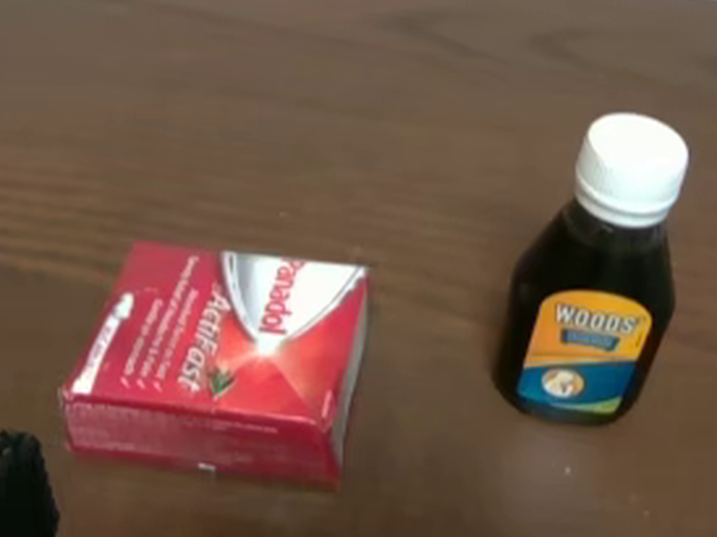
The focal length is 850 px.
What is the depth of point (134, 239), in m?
0.354
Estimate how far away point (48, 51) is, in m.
0.465
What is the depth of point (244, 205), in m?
0.378
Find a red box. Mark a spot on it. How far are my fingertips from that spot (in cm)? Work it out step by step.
Where the fingertips would meet: pixel (424, 471), depth ≈ 9.5 cm
Red box: pixel (208, 388), depth ≈ 25.8 cm
Forward = object depth - fingertip depth = 25.8 - 9.5 = 16.3 cm
Right of the fingertips ≈ -6.7 cm
Down from the fingertips ≈ 3.3 cm
Distance = √(forward² + right² + down²) = √(16.3² + (-6.7)² + 3.3²) = 17.9 cm
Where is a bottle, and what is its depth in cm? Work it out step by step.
Pixel: (592, 299)
Edge pixels: (530, 251), (670, 285)
Apparent size = √((670 - 530)² + (285 - 251)²) = 144 px
Real size ≈ 4.5 cm
Depth = focal length · real size / apparent size = 850 · 4.5 / 144 = 26.6 cm
